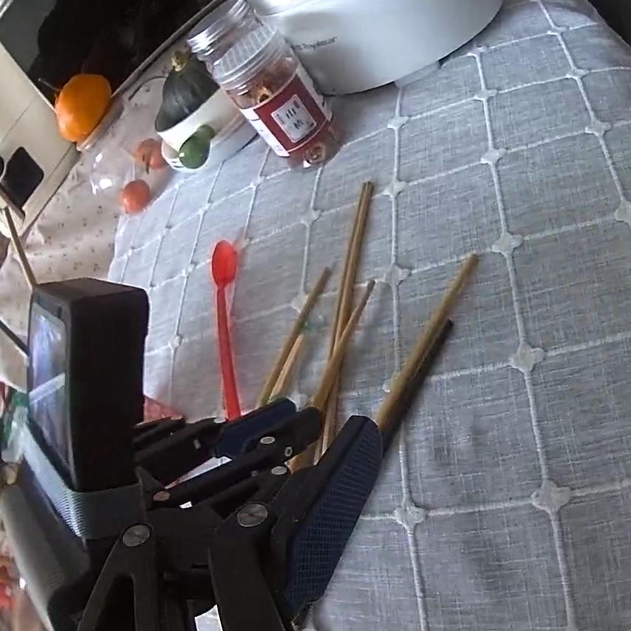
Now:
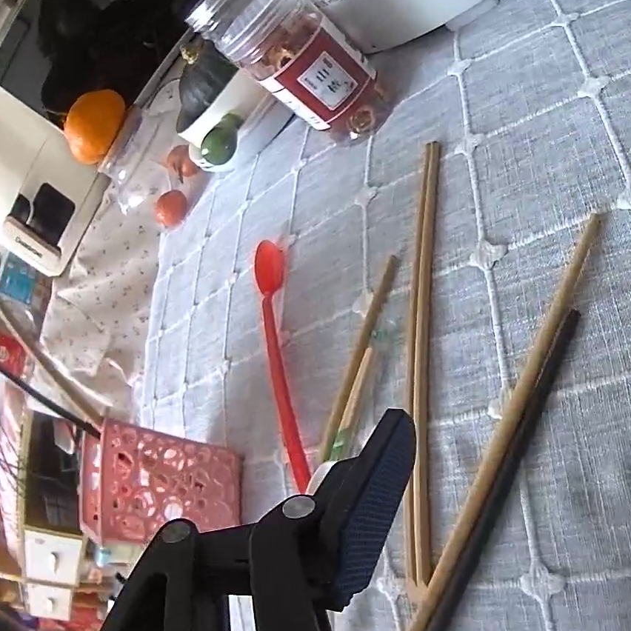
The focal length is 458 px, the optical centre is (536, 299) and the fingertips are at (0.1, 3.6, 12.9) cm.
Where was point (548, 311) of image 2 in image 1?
[431, 319]
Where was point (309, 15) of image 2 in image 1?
[287, 59]
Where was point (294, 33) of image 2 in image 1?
[274, 75]
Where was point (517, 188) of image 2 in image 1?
[424, 228]
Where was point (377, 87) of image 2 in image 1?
[330, 128]
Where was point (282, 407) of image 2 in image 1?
[226, 377]
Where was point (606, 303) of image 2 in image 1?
[473, 317]
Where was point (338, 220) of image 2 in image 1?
[285, 233]
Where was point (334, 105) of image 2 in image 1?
[295, 139]
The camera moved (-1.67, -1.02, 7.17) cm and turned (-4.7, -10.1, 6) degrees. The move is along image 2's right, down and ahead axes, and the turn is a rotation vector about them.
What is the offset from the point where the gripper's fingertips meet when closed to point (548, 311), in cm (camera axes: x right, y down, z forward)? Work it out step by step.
Same point in image 1: (431, 319)
Lens distortion: small
With the camera's turn undone = (431, 319) rotated by (4.7, 10.1, -6) degrees = (514, 288)
Parallax in x = 514 - 548 = -34 px
Pixels from centre = 514 - 536 = -22 px
Depth = (focal length * move right - pixels from centre * move ahead) / parallax = (458 * (-1.67) - (-22) * 7.17) / (-34) = (-764.86 - (-157.74)) / (-34) = -607.12 / (-34) = 17.9 cm
Right of the camera = (x - centre x) * depth / focal length = (548 - 536) * 17.9 / 458 = 0.5 cm
Down from the camera = (y - centre y) * depth / focal length = (311 - 299) * 17.9 / 458 = 0.5 cm
From the fingertips = (right, down, depth) - fingertips = (0.5, 0.5, 17.9) - (0.1, 3.6, 12.9) = (0.4, -3.1, 5.0) cm
Between the fingers? no
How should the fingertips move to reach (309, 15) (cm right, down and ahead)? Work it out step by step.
Same point in image 1: (287, 59)
Lens distortion: too large to triangulate
Estimated depth ≈ 20.0 cm
Right of the camera ≈ -12.9 cm
Down from the camera ≈ -16.2 cm
From the fingertips = (right, down, depth) - fingertips = (-12.9, -16.2, 20.0) - (0.1, 3.6, 12.9) = (-13.0, -19.8, 7.1) cm
Between the fingers? no
